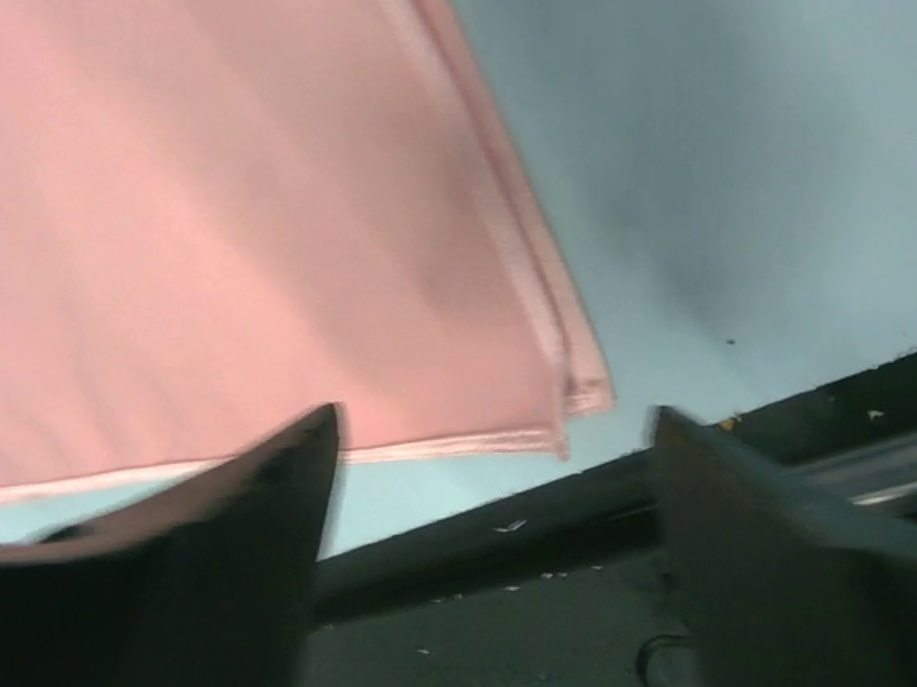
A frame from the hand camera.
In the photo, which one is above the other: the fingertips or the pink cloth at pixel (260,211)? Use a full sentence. In the photo, the pink cloth at pixel (260,211) is above the fingertips.
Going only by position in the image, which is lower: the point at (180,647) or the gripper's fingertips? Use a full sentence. In the image, the point at (180,647) appears lower than the gripper's fingertips.
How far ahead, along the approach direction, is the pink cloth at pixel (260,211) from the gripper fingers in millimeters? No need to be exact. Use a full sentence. Projected onto the approach axis, the distance from the fingertips to the pink cloth at pixel (260,211) comes to 81 mm.
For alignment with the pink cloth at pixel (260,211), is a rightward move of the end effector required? No
